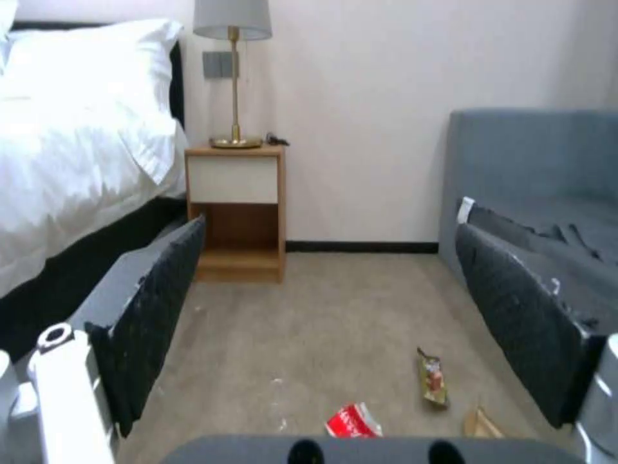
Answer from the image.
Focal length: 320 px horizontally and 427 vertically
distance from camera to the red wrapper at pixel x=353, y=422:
0.7 m.
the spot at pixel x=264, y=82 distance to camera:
1.6 m.
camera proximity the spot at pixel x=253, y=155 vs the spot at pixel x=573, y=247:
The spot at pixel x=573, y=247.
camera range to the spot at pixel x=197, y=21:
1.2 m.
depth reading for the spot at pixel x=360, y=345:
1.0 m.
